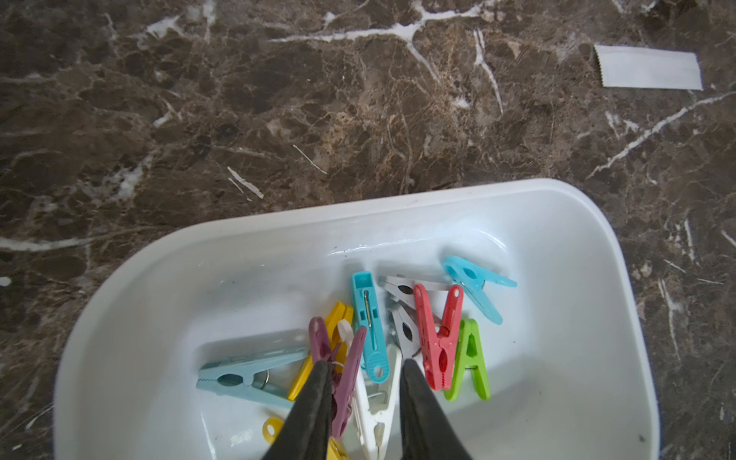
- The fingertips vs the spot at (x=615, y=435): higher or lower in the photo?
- higher
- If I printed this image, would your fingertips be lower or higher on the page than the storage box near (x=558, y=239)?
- lower
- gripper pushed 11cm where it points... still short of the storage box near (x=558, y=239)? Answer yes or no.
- no
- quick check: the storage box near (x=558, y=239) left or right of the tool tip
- right
